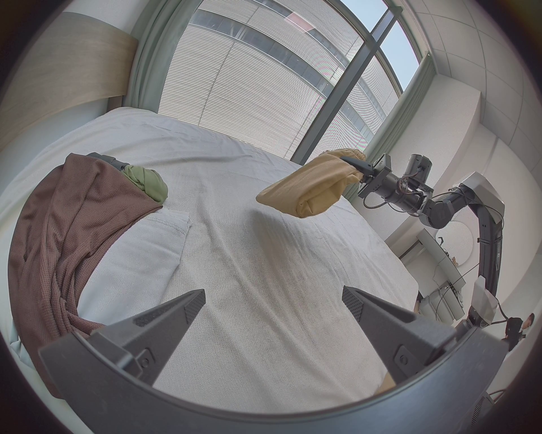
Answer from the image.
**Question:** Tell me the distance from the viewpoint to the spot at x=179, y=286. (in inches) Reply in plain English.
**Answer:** The spot at x=179, y=286 sits about 7.4 inches away.

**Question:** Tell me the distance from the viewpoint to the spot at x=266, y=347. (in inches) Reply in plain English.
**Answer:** The spot at x=266, y=347 sits about 7.0 inches away.

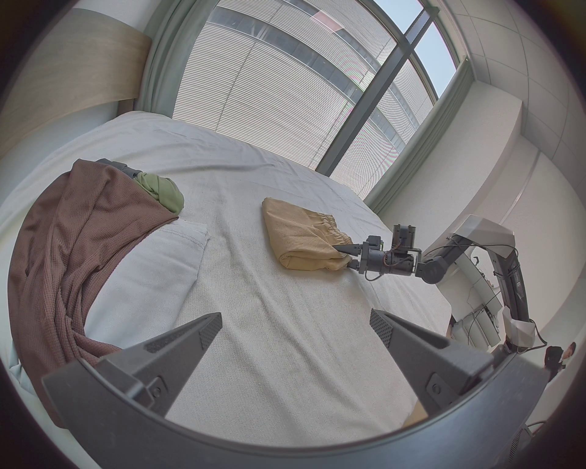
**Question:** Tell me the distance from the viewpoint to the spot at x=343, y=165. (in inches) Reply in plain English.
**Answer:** The spot at x=343, y=165 sits about 57.6 inches away.

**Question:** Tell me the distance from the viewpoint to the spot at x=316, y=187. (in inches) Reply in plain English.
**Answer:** The spot at x=316, y=187 sits about 36.2 inches away.

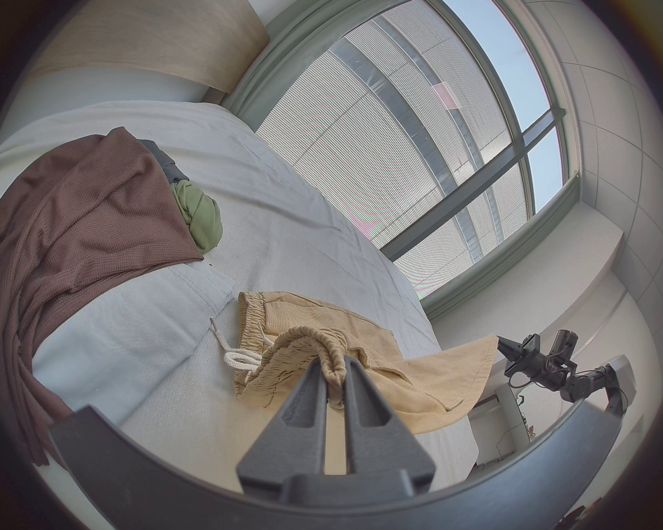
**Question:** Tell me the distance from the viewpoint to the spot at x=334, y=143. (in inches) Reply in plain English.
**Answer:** The spot at x=334, y=143 sits about 39.3 inches away.

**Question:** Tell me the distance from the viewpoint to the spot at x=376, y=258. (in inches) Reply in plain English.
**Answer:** The spot at x=376, y=258 sits about 42.5 inches away.

